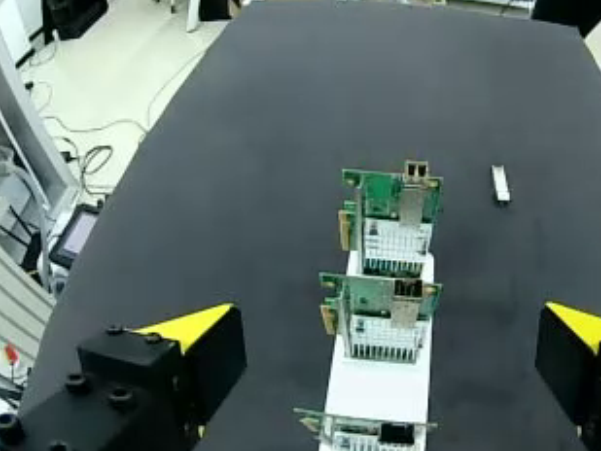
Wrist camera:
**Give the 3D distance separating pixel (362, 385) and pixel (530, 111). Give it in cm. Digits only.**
41.1

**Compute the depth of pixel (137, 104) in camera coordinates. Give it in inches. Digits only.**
76.3

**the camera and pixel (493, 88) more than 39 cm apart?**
Yes

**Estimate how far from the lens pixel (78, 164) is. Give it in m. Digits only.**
1.722

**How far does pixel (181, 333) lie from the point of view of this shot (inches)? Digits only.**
3.7

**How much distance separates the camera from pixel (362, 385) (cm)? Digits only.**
31.5

